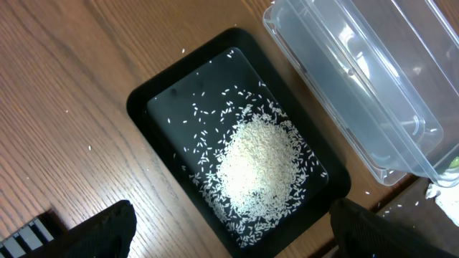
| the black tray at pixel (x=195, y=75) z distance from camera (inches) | 12.9 |
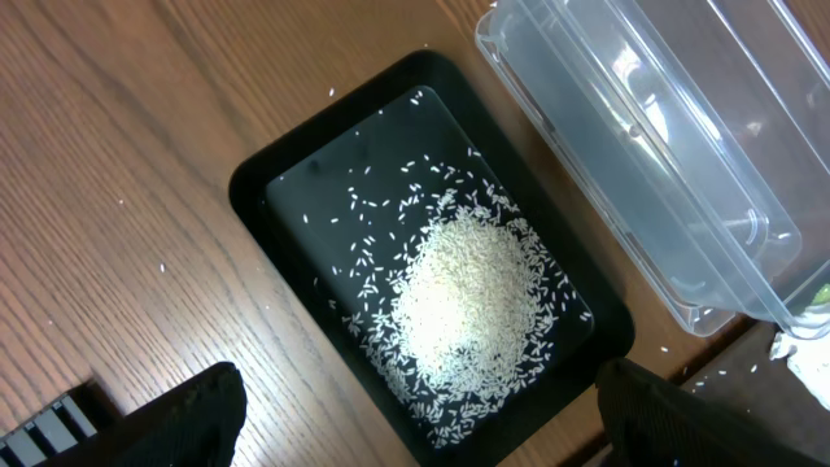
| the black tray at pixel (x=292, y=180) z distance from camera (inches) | 12.6 |
